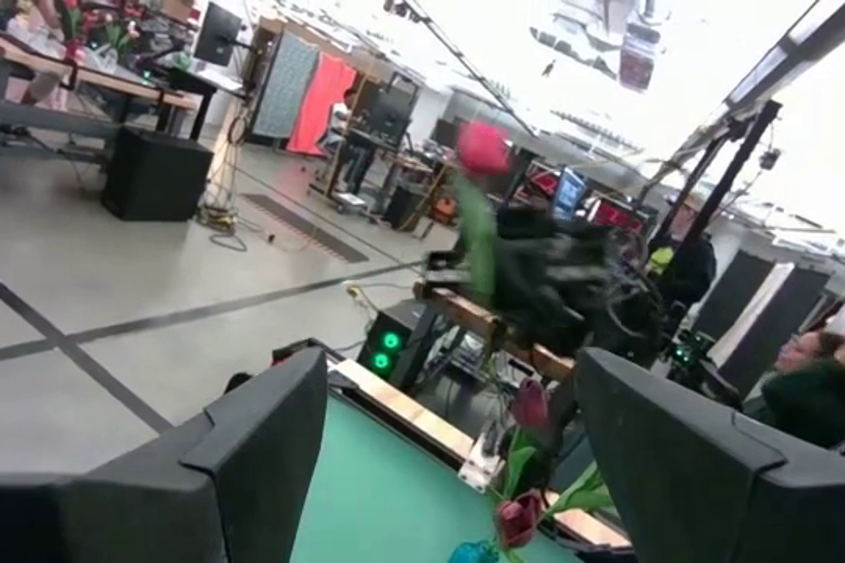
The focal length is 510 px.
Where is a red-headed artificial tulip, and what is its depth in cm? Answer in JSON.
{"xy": [518, 513], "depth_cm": 38.7}
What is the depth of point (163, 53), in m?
3.632
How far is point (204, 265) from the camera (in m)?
3.376
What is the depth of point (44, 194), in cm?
327.0
